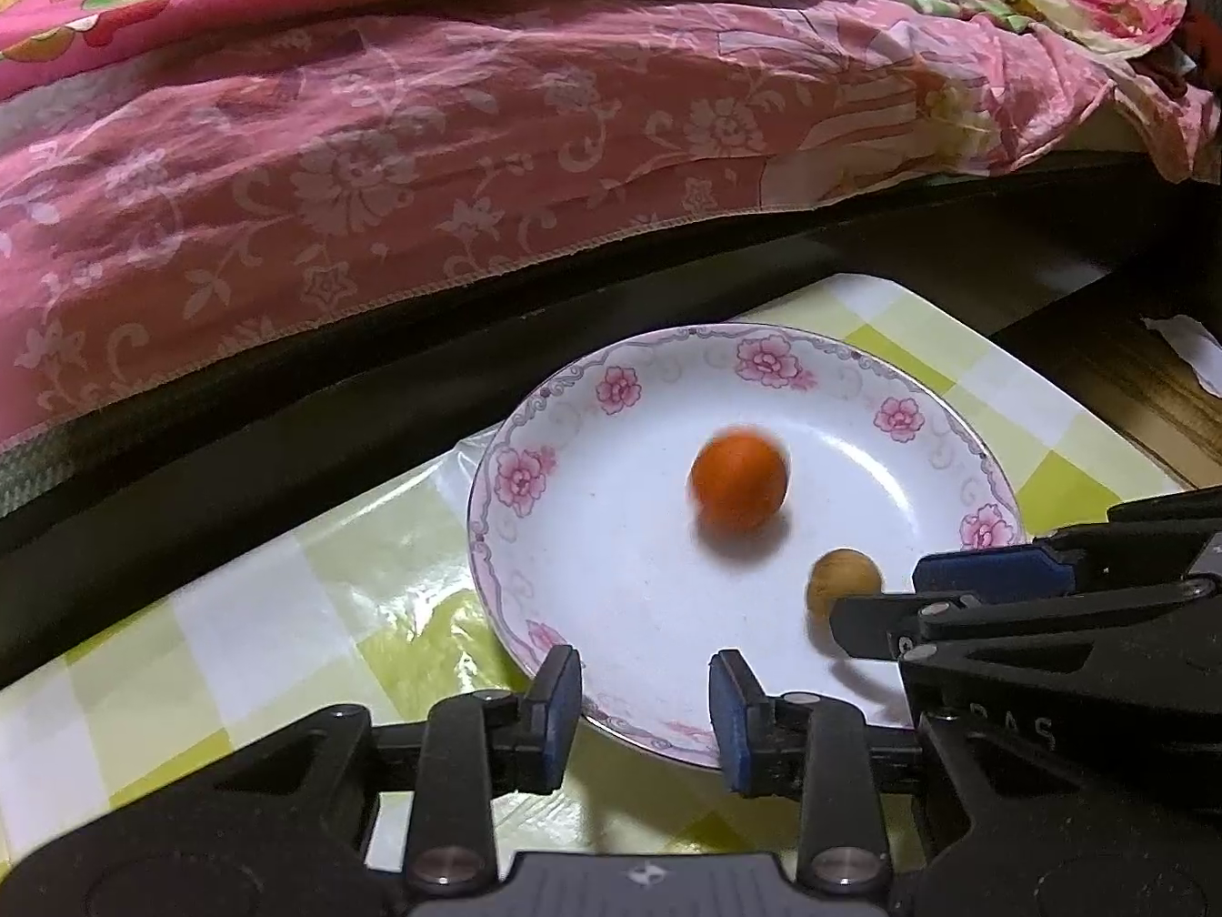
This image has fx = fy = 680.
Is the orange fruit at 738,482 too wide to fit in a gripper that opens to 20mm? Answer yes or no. yes
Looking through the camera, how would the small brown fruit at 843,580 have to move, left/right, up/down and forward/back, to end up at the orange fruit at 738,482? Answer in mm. left: 29mm, then up: 30mm, then forward: 24mm
